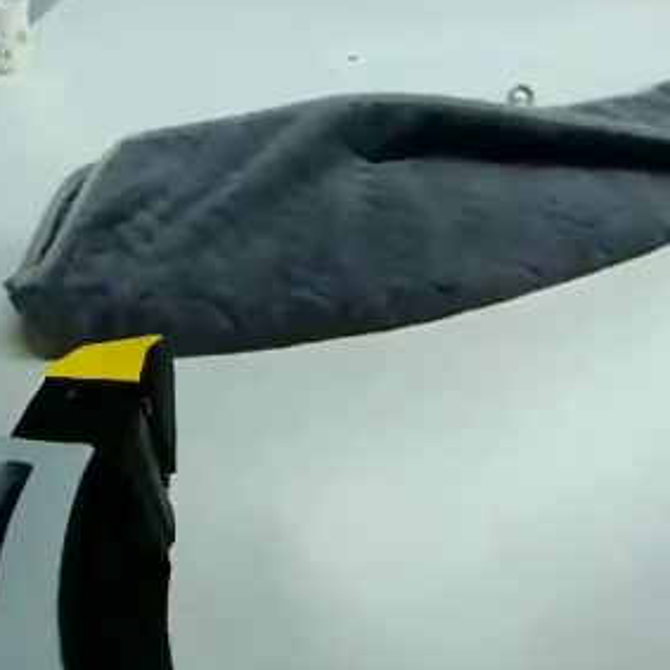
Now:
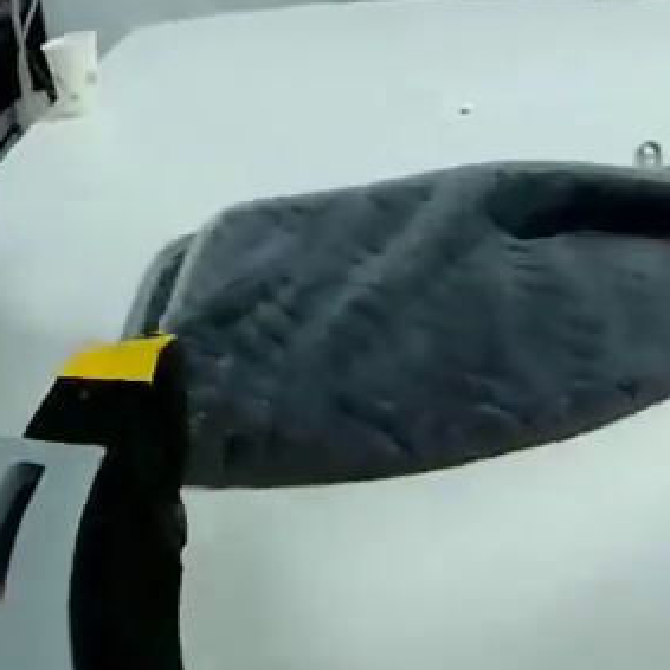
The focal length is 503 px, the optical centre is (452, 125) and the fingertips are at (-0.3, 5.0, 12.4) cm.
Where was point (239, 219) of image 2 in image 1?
[132, 147]
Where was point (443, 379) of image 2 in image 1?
[277, 273]
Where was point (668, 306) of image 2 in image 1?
[501, 225]
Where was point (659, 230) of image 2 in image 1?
[502, 158]
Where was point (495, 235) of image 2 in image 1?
[350, 158]
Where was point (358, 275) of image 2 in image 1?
[221, 187]
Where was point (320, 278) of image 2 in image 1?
[192, 191]
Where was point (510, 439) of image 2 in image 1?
[333, 324]
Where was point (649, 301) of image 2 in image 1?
[482, 219]
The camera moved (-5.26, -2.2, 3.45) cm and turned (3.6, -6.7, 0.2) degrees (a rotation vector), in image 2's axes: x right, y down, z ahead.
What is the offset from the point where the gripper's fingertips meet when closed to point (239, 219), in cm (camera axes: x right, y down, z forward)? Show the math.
Match in image 1: (132, 147)
Lens distortion: too large to triangulate
Estimated depth ≈ 27.7 cm
Right of the camera ≈ -12.7 cm
Down from the camera ≈ 5.6 cm
Offset = (right, down, depth) - fingertips = (-12.7, 5.6, 27.7) - (-0.3, 5.0, 12.4) = (-12.4, 0.6, 15.3) cm
Between the fingers? no
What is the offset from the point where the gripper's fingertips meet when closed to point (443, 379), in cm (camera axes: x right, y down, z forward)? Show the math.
Match in image 1: (277, 273)
Lens distortion: too large to triangulate
Estimated depth ≈ 18.8 cm
Right of the camera ≈ -0.4 cm
Down from the camera ≈ 10.5 cm
Offset = (right, down, depth) - fingertips = (-0.4, 10.5, 18.8) - (-0.3, 5.0, 12.4) = (-0.1, 5.5, 6.4) cm
Between the fingers? no
